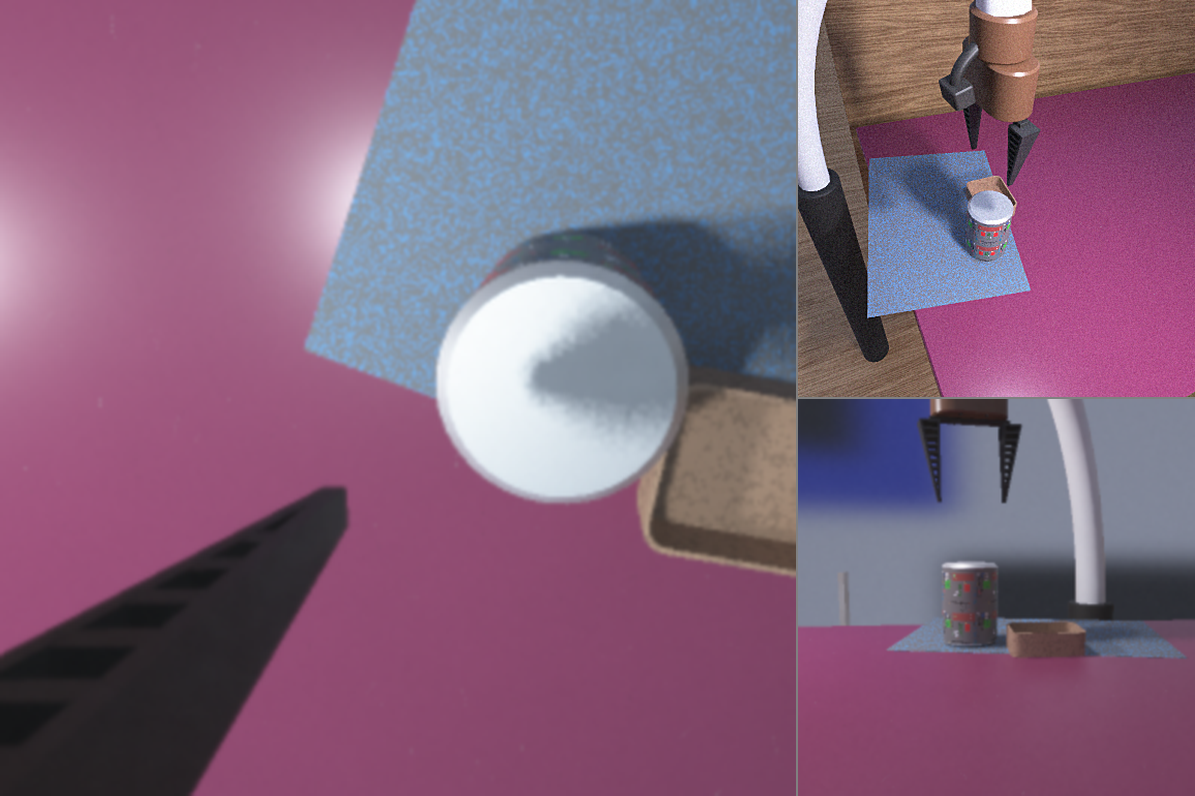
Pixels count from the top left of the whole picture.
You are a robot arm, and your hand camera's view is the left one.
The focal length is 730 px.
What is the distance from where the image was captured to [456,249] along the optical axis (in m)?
0.309

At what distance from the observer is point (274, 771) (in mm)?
413

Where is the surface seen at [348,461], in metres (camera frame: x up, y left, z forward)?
(-0.028, 0.018, 0.351)

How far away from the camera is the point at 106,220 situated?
1.119ft

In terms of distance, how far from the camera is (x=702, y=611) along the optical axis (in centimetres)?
33.4

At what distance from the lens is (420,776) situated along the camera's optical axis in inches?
15.59

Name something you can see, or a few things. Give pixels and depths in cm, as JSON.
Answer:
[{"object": "tray", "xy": [758, 474], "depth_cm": 30.4}, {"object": "can", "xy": [564, 372], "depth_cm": 20.3}]

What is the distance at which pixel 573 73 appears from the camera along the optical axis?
276 mm

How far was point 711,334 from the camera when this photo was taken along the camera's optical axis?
0.293 metres

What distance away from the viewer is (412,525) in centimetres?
35.4
